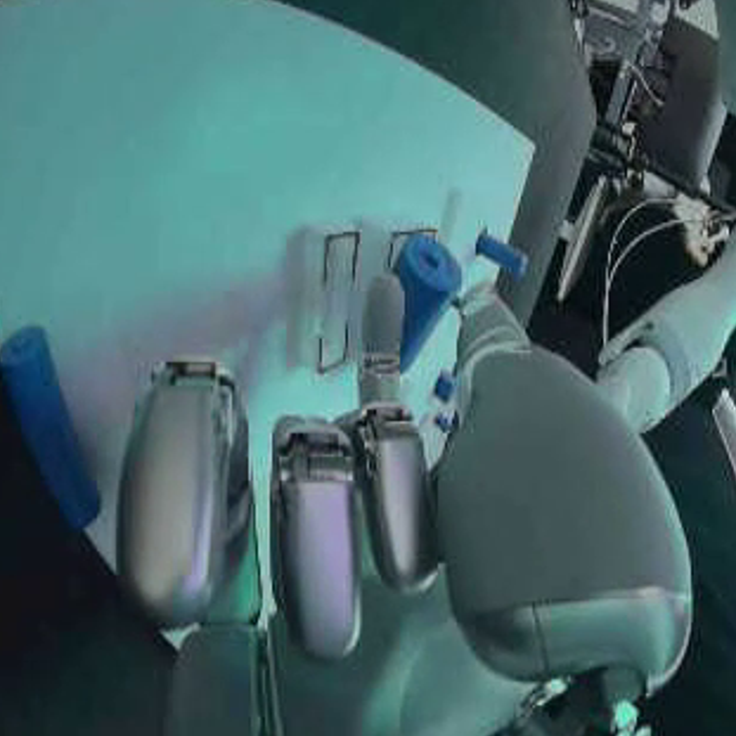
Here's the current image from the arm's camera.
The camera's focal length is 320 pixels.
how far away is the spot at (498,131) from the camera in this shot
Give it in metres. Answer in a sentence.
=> The distance from the camera to the spot at (498,131) is 0.214 metres.
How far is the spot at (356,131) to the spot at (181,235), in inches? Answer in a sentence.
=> A straight line from the spot at (356,131) to the spot at (181,235) would be 3.2 inches long.
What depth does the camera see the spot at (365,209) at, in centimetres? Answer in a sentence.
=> Measured from the camera, the spot at (365,209) is 15.1 centimetres away.
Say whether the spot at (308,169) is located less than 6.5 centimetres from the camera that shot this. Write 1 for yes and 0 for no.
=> 0
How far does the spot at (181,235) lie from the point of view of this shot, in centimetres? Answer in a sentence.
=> The spot at (181,235) has a depth from the camera of 9.5 centimetres.
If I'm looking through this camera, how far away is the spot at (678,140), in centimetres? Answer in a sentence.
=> The spot at (678,140) appears at a camera distance of 76.0 centimetres.
